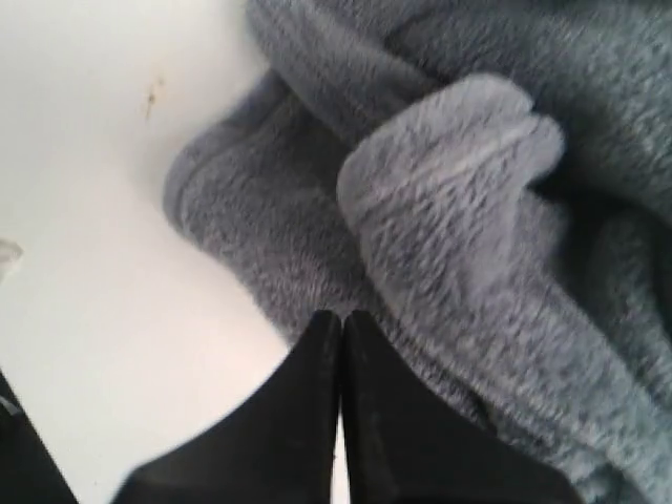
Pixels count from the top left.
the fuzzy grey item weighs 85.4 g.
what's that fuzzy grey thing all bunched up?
it's a soft piece of cloth, maybe a towel or blanket.
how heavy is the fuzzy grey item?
85.4 g
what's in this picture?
a crumpled, fuzzy grey cloth lies on a white surface, with dark gripper parts at the bottom of the view.
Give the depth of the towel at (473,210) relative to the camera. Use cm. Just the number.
12.5
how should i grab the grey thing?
pinch a raised fold and lift gently
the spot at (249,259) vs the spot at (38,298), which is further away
spot at (38,298)
